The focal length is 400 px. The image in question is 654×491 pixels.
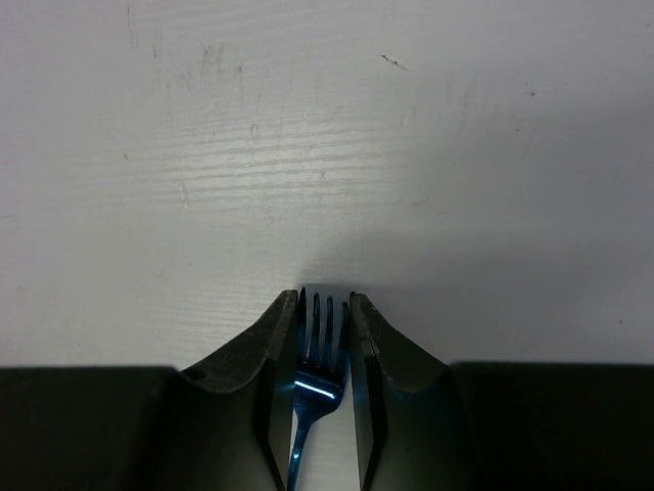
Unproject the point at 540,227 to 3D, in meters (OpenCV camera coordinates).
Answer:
(0.073, -0.005, 0.135)

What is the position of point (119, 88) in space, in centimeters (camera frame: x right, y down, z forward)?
(-8.0, -6.1, 15.6)

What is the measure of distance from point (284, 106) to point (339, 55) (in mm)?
26

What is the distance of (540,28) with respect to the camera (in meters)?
0.125

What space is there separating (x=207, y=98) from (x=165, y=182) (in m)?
0.037

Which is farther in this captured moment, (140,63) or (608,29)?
(140,63)

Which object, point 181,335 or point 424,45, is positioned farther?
point 181,335

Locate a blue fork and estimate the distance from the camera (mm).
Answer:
[319,378], 155 mm

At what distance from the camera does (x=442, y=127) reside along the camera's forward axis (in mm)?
135

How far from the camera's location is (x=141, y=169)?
6.29 inches

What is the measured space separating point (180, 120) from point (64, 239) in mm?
76

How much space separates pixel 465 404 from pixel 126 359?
17.9 cm

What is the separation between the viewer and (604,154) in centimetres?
12.7

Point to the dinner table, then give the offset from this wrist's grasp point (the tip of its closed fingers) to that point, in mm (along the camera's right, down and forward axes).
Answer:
[327,152], offset (1, -53, -5)

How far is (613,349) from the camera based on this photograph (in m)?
0.136

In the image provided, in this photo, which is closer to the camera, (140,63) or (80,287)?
(140,63)

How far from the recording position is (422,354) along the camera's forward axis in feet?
0.284

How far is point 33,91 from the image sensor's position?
164mm

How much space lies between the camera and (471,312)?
5.66 inches
